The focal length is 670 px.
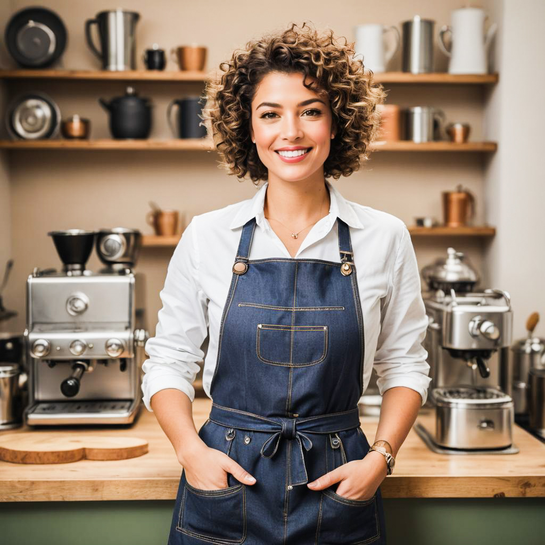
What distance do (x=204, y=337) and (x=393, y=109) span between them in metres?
1.56

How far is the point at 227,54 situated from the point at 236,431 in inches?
67.5

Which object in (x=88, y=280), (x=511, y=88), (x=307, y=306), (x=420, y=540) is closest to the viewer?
(x=307, y=306)

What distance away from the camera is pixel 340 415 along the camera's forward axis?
137cm

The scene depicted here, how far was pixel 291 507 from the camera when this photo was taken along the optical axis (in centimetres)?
131

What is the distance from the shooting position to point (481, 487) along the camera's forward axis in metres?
1.64

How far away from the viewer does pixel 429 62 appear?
8.76 feet

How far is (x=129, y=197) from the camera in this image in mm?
2873

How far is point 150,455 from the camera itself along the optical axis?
1.77 m

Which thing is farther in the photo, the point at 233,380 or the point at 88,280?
the point at 88,280

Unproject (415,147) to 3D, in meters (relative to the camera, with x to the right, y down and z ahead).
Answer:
(0.57, -0.50, 2.65)

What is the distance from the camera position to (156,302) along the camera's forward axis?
2.88m

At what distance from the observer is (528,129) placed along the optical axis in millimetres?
2609

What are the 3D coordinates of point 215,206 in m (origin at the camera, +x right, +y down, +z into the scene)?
(-0.24, -0.28, 2.88)

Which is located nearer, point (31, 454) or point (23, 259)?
point (31, 454)

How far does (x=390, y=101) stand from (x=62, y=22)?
1.39 meters

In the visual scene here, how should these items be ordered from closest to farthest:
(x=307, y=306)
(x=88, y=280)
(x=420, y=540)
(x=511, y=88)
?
1. (x=307, y=306)
2. (x=420, y=540)
3. (x=88, y=280)
4. (x=511, y=88)

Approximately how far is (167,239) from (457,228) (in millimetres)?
1177

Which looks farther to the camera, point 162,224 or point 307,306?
point 162,224

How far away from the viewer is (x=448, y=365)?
2.18 meters

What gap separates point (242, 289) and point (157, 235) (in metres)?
1.41

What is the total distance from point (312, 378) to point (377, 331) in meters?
0.19

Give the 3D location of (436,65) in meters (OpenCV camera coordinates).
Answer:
(0.70, -0.89, 2.86)
